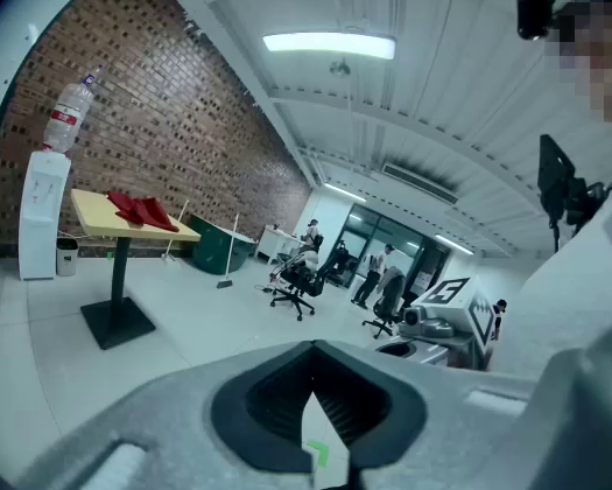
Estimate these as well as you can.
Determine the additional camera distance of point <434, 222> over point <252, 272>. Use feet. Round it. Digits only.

4

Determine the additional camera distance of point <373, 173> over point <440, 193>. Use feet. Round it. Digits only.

2

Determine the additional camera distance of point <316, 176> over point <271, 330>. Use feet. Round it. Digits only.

11

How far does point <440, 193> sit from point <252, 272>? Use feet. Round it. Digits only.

12

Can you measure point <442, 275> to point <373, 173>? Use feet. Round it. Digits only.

12

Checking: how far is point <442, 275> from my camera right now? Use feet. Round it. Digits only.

14

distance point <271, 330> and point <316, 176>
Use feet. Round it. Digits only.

15

